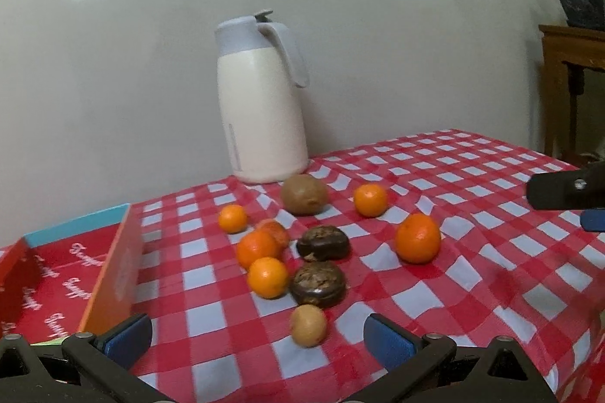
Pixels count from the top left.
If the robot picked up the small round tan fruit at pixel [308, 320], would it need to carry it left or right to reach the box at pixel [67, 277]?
left
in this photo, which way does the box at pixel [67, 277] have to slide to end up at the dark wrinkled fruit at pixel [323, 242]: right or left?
right
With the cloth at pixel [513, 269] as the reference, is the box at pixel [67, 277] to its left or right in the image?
left
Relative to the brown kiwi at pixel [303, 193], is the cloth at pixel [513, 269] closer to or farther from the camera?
closer
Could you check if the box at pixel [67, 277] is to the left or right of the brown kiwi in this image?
left
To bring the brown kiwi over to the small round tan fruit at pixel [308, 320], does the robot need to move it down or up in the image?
down
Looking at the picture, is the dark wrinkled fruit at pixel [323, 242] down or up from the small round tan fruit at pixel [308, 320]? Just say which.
up
